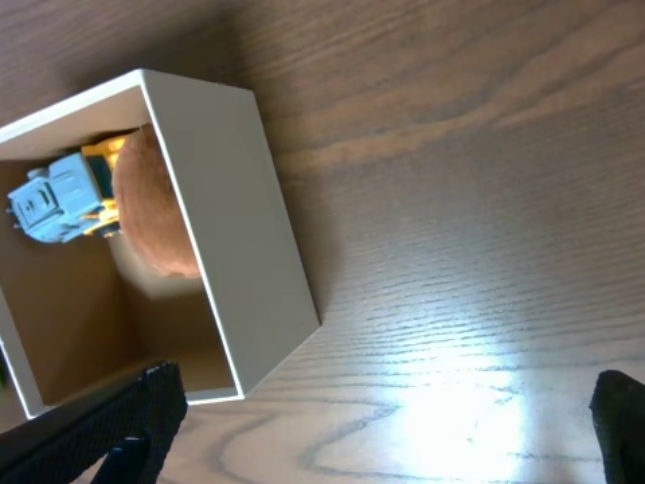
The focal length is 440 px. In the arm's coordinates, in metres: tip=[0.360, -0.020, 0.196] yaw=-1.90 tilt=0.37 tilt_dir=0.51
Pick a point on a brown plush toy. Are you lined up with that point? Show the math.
Brown plush toy: at (151, 215)
Where the gripper would land: (471, 237)
Gap right in the picture: about -0.182 m
Gap up in the picture: about 0.017 m
Picture right, in the arm's axes = (cos(yaw), sin(yaw)) = (cos(-1.90), sin(-1.90)) = (-0.323, -0.946)
Picture up, in the arm's axes = (-sin(yaw), cos(yaw)) = (0.946, -0.323)
Move = gap right * picture right + gap up * picture up = -0.182 * (-0.323, -0.946) + 0.017 * (0.946, -0.323) = (0.075, 0.167) m
Target = tip + move = (0.360, -0.020) + (0.075, 0.167) = (0.435, 0.147) m
Distance to move = sqrt(0.075^2 + 0.167^2) = 0.183 m
Lined up (within 0.02 m)? 0.183 >= 0.02, so no
